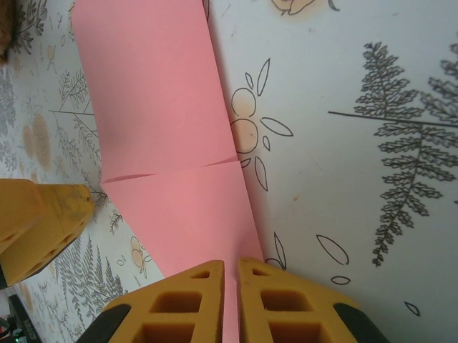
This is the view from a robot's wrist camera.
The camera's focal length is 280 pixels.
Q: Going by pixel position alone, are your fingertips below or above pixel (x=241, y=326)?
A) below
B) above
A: B)
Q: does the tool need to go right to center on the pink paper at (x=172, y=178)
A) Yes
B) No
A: B)
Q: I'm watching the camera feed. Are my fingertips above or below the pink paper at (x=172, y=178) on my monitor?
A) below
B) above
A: A)
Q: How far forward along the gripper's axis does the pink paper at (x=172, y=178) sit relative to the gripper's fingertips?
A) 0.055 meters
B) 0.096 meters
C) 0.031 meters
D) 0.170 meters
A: C)
